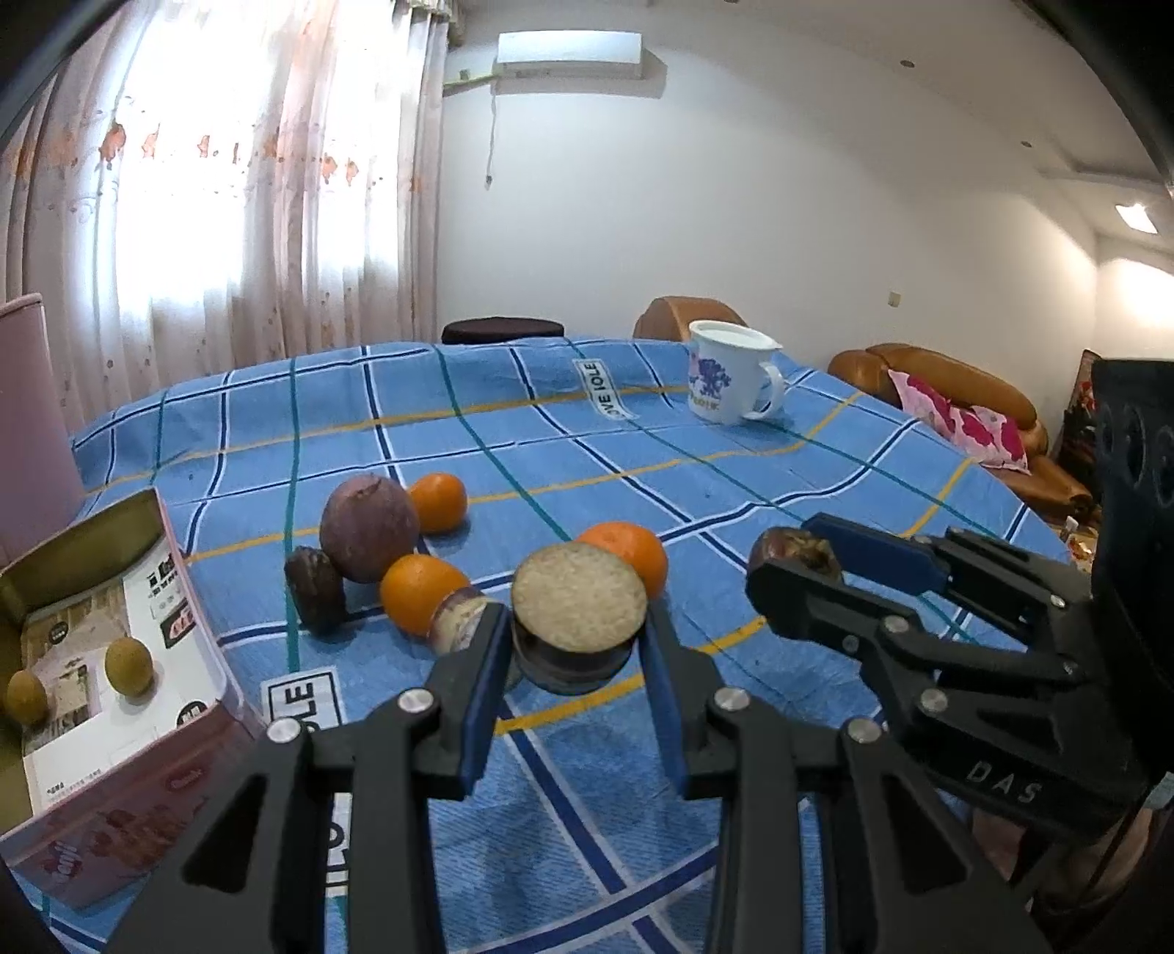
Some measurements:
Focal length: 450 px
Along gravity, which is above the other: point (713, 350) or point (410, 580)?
point (713, 350)
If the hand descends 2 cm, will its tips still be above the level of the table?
yes
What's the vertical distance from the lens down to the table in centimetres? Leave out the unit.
14
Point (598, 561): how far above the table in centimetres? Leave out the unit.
7
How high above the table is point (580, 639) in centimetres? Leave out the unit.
7
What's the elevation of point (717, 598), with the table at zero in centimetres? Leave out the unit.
0
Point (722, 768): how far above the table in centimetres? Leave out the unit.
7
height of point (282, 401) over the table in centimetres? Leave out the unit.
4
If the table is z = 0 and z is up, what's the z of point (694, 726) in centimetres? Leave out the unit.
7
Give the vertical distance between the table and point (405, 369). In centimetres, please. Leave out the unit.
5
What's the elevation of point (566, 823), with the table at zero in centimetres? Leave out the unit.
0
